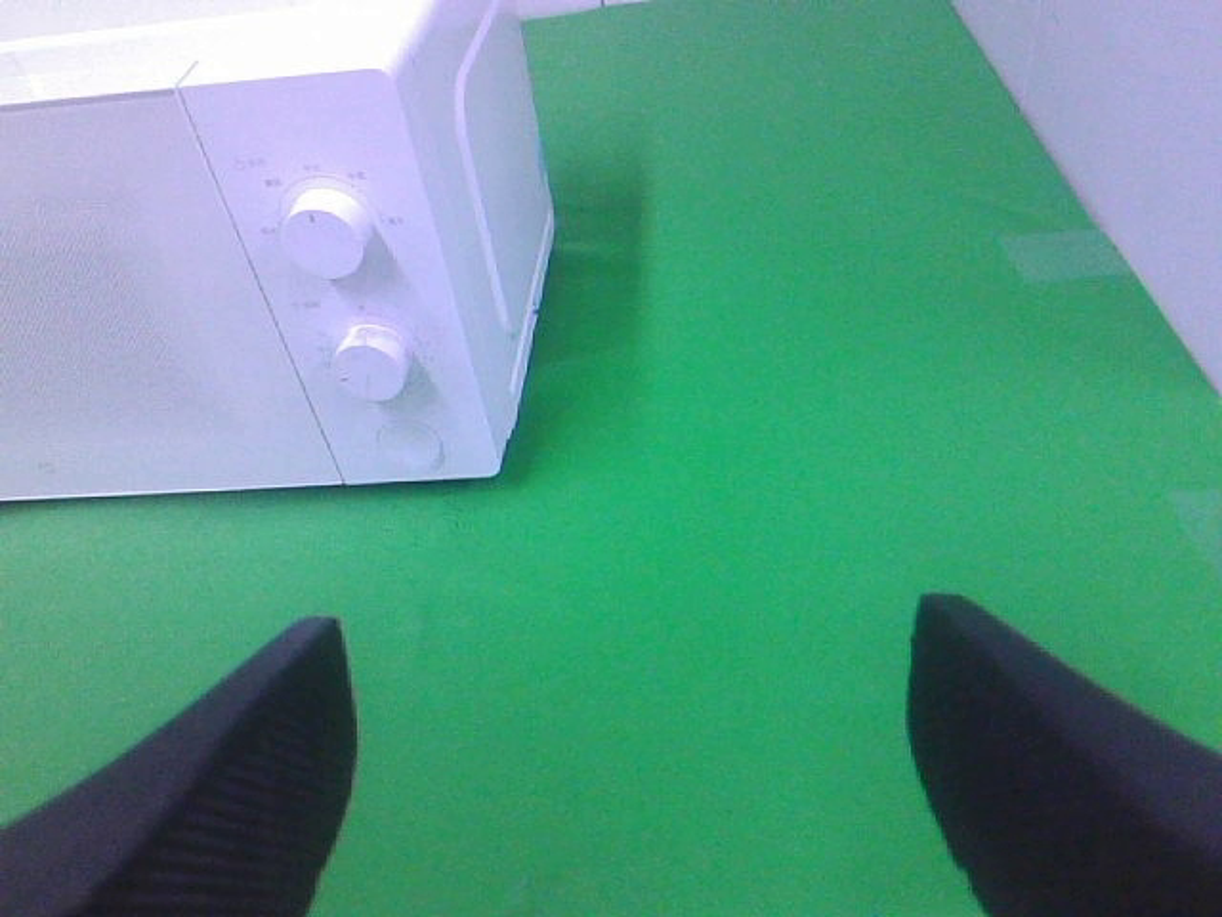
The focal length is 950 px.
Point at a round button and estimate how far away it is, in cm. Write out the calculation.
Pixel: (329, 228)
Edge pixels: (308, 269), (346, 193)
Size in pixels = √((346 − 308)² + (269 − 193)²) = 85 px
Actual size ≈ 4.0 cm
Distance from the camera = focal length × actual size ÷ size in pixels = 950 × 4.0 ÷ 85 = 44.7 cm
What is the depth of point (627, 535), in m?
0.523
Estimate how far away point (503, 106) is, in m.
0.576
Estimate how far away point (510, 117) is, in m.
0.601
